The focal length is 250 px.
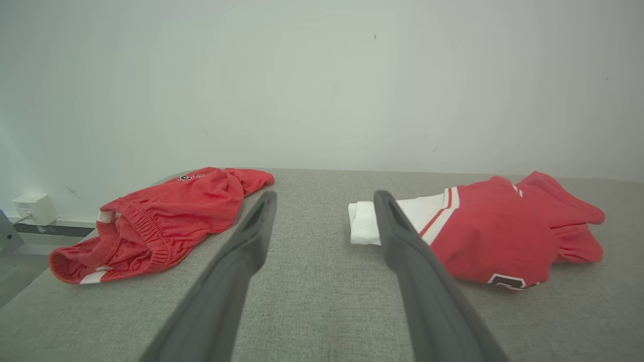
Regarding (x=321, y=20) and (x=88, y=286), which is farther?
(x=321, y=20)

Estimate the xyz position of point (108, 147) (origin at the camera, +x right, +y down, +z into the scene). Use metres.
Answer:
(-0.575, -0.123, 0.622)

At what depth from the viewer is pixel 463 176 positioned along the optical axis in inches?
17.94

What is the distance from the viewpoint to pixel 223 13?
49.1 cm

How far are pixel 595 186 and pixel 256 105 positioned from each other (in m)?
0.71

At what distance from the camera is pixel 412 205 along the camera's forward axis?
26.2 cm

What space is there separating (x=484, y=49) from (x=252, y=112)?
1.774 feet

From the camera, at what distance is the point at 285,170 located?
0.46 metres

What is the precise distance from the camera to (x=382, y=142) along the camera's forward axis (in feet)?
1.99

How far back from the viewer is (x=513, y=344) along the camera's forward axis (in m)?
0.18

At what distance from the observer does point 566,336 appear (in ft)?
0.62

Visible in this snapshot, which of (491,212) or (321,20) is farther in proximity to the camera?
(321,20)

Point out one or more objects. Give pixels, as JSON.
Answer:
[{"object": "white box", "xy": [32, 207]}]

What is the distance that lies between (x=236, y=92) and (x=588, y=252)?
0.65 m

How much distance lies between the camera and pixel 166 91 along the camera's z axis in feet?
1.83

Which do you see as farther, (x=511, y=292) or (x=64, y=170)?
(x=64, y=170)

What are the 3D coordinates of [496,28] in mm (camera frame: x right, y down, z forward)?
(368, -350, 493)

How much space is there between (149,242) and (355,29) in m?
0.53
